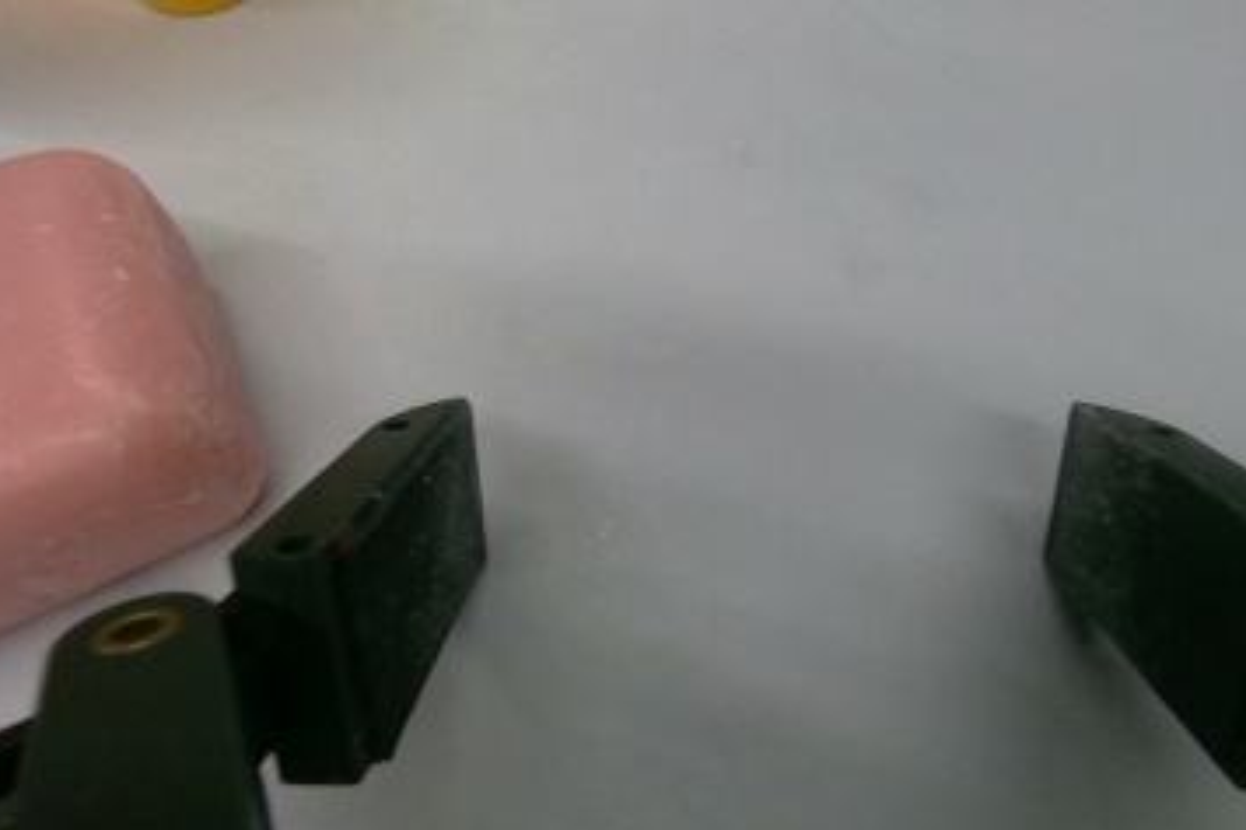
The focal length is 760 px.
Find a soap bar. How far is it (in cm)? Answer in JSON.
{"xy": [113, 460], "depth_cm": 8.2}
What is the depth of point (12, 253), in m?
0.09
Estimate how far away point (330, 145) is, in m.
0.14
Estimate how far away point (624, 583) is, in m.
0.10
